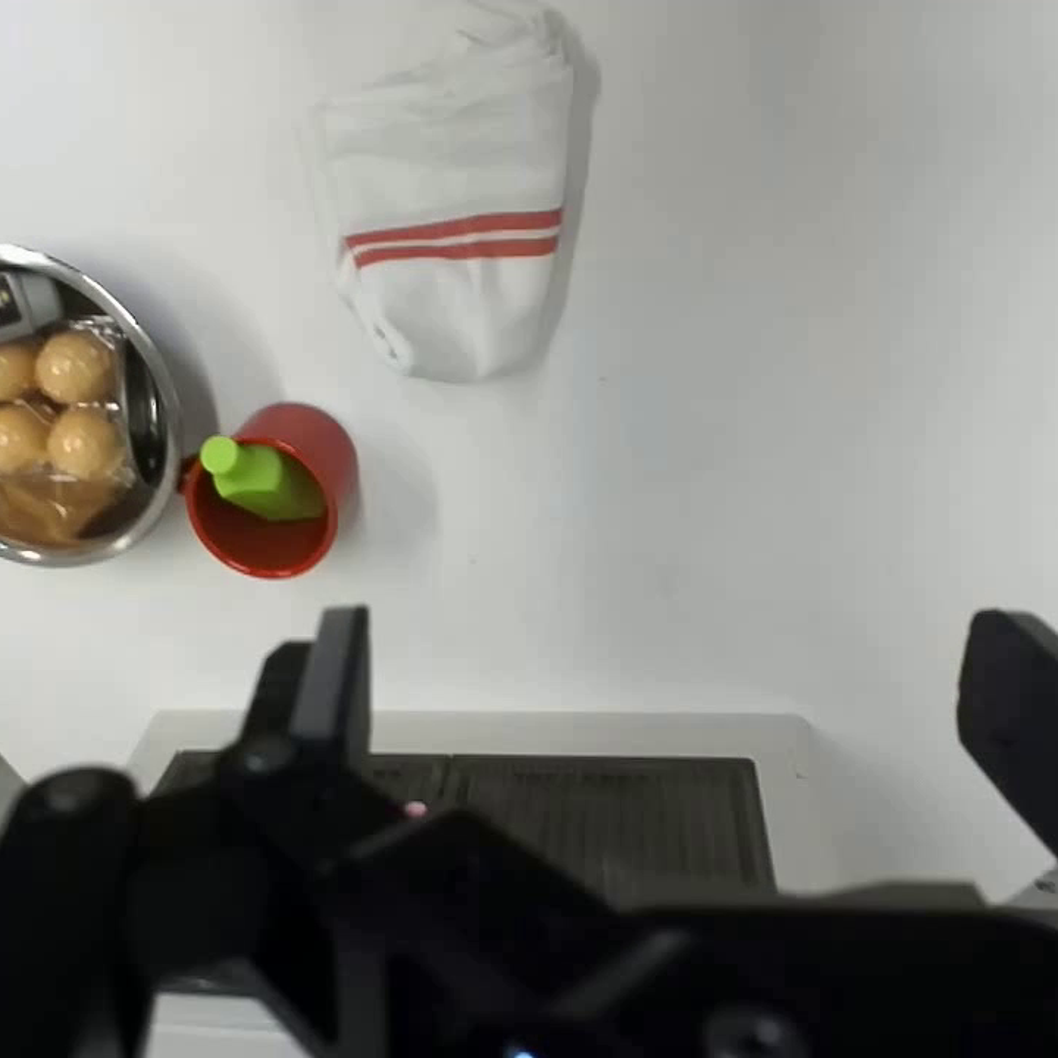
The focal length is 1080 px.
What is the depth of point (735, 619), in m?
0.696
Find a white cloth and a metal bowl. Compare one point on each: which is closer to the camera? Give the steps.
White cloth: pixel (456, 221), depth: about 58.8 cm
Metal bowl: pixel (22, 535), depth: about 68.1 cm
Comparison: 58.8 < 68.1
Closer: white cloth
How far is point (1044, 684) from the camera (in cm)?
14.0
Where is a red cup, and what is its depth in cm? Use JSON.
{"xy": [268, 547], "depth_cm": 65.8}
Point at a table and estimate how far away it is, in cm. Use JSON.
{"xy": [911, 369], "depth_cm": 61.1}
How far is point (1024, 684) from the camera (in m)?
0.145
